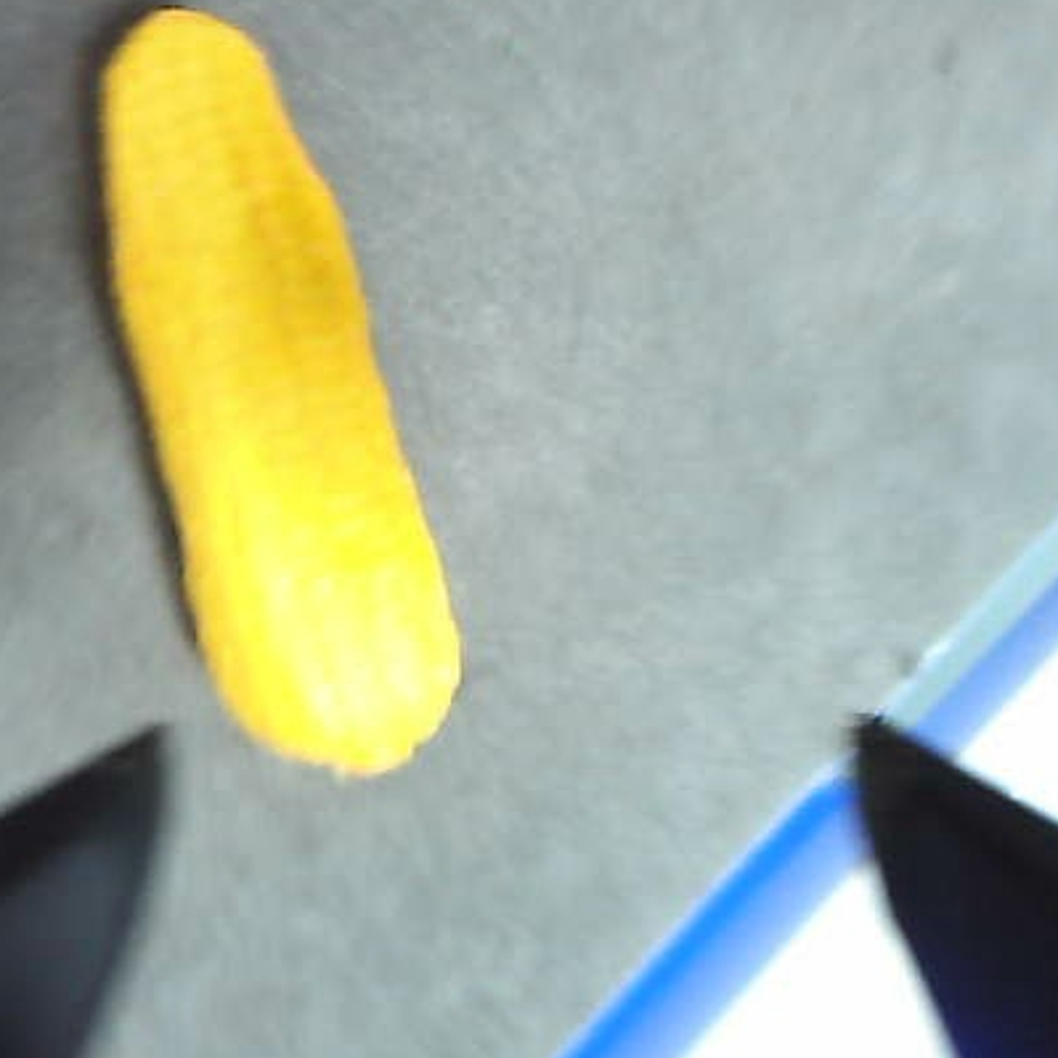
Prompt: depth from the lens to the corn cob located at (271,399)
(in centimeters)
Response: 20.2 cm.

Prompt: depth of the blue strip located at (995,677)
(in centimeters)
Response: 33.6 cm.

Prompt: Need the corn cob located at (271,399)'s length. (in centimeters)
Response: 13.7 cm.

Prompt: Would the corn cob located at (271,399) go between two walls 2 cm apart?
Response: No.

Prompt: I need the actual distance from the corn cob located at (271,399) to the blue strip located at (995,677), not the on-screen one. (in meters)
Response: 0.229 m.

